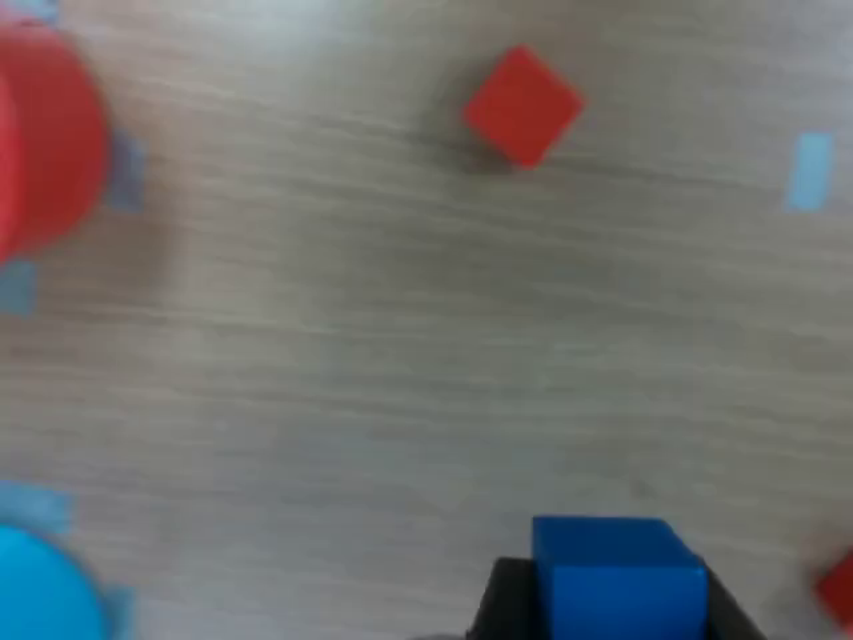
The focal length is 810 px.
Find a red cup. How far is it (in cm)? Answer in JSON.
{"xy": [55, 132], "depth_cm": 21.6}
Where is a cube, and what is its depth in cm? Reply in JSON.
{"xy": [523, 107], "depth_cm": 22.8}
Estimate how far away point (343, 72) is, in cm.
25.3
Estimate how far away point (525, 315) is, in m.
0.271
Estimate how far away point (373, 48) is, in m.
0.251
